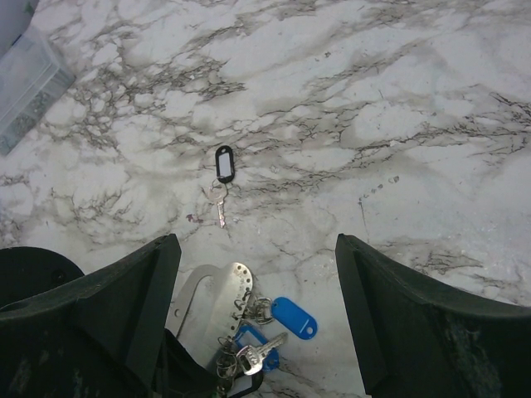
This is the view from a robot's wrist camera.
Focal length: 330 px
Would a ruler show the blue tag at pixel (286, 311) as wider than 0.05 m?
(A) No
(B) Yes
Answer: A
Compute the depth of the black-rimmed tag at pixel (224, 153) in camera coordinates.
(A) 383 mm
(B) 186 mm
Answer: A
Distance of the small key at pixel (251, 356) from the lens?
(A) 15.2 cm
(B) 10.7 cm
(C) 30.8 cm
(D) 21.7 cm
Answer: C
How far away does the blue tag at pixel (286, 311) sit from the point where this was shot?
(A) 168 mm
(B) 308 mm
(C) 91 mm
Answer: B
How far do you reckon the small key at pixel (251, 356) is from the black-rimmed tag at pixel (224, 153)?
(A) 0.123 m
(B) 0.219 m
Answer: B
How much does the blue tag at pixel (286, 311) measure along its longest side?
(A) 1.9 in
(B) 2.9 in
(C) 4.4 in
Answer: A
